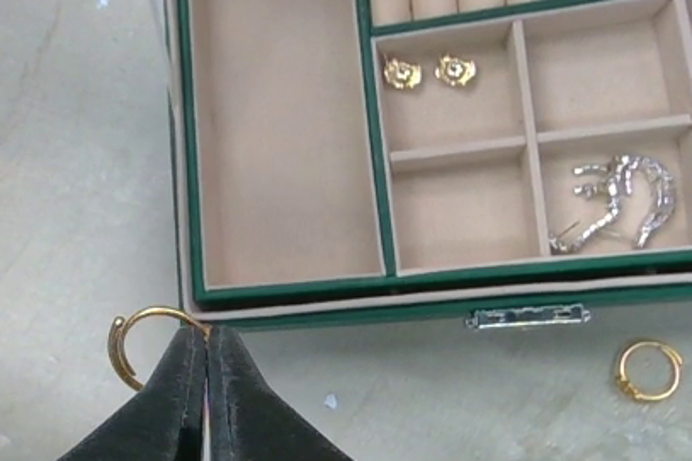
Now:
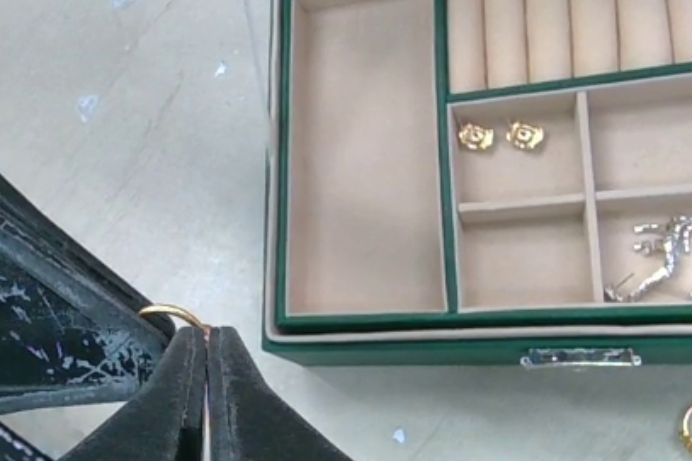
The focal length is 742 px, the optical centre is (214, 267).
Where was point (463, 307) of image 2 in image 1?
[401, 269]
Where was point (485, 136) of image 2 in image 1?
[412, 73]
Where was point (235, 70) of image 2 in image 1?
[121, 1]
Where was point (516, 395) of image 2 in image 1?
[450, 349]
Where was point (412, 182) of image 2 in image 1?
[334, 128]
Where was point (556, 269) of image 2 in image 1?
[496, 219]
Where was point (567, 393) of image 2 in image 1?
[502, 344]
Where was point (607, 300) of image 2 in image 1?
[553, 252]
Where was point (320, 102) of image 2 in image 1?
[225, 39]
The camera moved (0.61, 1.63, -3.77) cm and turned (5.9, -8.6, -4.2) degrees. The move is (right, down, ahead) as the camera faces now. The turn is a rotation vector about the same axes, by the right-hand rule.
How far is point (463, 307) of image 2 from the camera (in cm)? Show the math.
In image 1: (401, 269)
Lens distortion: small
Without the rotation = (401, 269) rotated by (-5.9, 8.6, 4.2) degrees = (523, 367)
Parallax in x = 523 - 463 = 60 px
Pixels from centre = 523 - 214 = 309 px
Depth = (focal length * move right - pixels from centre * move ahead) / parallax = (742 * 0.61 - 309 * (-3.77)) / 60 = (452.62 - (-1164.93)) / 60 = 1617.55 / 60 = 27.0 cm
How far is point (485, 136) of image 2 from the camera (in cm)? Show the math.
In image 1: (412, 73)
Lens distortion: small
Without the rotation = (412, 73) rotated by (-5.9, 8.6, 4.2) degrees = (543, 164)
Parallax in x = 543 - 485 = 58 px
Pixels from centre = 543 - 214 = 329 px
Depth = (focal length * move right - pixels from centre * move ahead) / parallax = (742 * 0.61 - 329 * (-3.77)) / 58 = (452.62 - (-1240.33)) / 58 = 1692.95 / 58 = 29.2 cm
